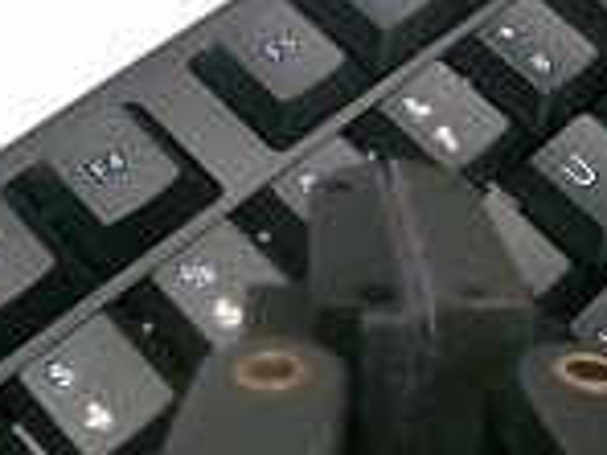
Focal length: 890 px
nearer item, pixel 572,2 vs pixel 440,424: pixel 440,424
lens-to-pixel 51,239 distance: 11.0 centimetres
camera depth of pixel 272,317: 9.2 centimetres
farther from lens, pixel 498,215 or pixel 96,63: pixel 96,63
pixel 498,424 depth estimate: 7.9 centimetres
